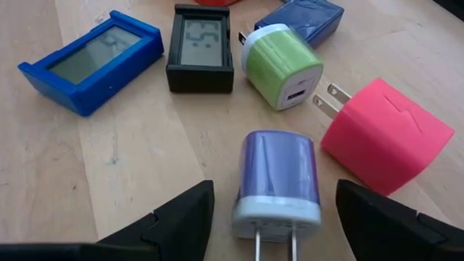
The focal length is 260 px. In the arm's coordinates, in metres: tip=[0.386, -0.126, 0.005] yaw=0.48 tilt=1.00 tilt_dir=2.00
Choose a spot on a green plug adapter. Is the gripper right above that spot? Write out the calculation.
Green plug adapter: at (282, 66)
Where the gripper would land: (274, 190)
Gap right in the image: about 0.004 m
Gap up in the image: about 0.053 m
Image right, in the arm's axes = (cos(yaw), sin(yaw)) = (cos(0.48), sin(0.48)) = (0.887, 0.462)
Image up, in the arm's axes = (-sin(yaw), cos(yaw)) = (-0.462, 0.887)
Move = gap right * image right + gap up * image up = 0.004 * (0.887, 0.462) + 0.053 * (-0.462, 0.887) = (-0.021, 0.049) m
Goal = tip + move = (0.386, -0.126) + (-0.021, 0.049) = (0.365, -0.077) m
Distance to move = sqrt((-0.021)^2 + 0.049^2) = 0.053 m
Lined up (within 0.02 m)? 0.053 >= 0.02, so no
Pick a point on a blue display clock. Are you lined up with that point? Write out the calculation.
Blue display clock: at (92, 59)
Where the gripper would land: (274, 190)
Gap right in the image: about -0.092 m
Gap up in the image: about 0.064 m
Image right, in the arm's axes = (cos(yaw), sin(yaw)) = (cos(0.48), sin(0.48)) = (0.887, 0.462)
Image up, in the arm's axes = (-sin(yaw), cos(yaw)) = (-0.462, 0.887)
Move = gap right * image right + gap up * image up = -0.092 * (0.887, 0.462) + 0.064 * (-0.462, 0.887) = (-0.111, 0.014) m
Goal = tip + move = (0.386, -0.126) + (-0.111, 0.014) = (0.275, -0.112) m
Distance to move = sqrt((-0.111)^2 + 0.014^2) = 0.112 m
Lined up (within 0.02 m)? 0.112 >= 0.02, so no
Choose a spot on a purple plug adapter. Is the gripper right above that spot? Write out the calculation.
Purple plug adapter: at (278, 185)
Where the gripper would land: (274, 190)
Gap right in the image: about -0.003 m
Gap up in the image: about -0.010 m
Image right, in the arm's axes = (cos(yaw), sin(yaw)) = (cos(0.48), sin(0.48)) = (0.887, 0.462)
Image up, in the arm's axes = (-sin(yaw), cos(yaw)) = (-0.462, 0.887)
Move = gap right * image right + gap up * image up = -0.003 * (0.887, 0.462) + (-0.010) * (-0.462, 0.887) = (0.002, -0.010) m
Goal = tip + move = (0.386, -0.126) + (0.002, -0.010) = (0.388, -0.136) m
Distance to move = sqrt(0.002^2 + (-0.010)^2) = 0.010 m
Lined up (within 0.02 m)? 0.010 < 0.02, so yes
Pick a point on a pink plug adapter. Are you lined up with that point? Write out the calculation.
Pink plug adapter: at (386, 136)
Where the gripper would land: (274, 190)
Gap right in the image: about 0.041 m
Gap up in the image: about 0.012 m
Image right, in the arm's axes = (cos(yaw), sin(yaw)) = (cos(0.48), sin(0.48)) = (0.887, 0.462)
Image up, in the arm's axes = (-sin(yaw), cos(yaw)) = (-0.462, 0.887)
Move = gap right * image right + gap up * image up = 0.041 * (0.887, 0.462) + 0.012 * (-0.462, 0.887) = (0.031, 0.030) m
Goal = tip + move = (0.386, -0.126) + (0.031, 0.030) = (0.417, -0.096) m
Distance to move = sqrt(0.031^2 + 0.030^2) = 0.043 m
Lined up (within 0.02 m)? 0.043 >= 0.02, so no
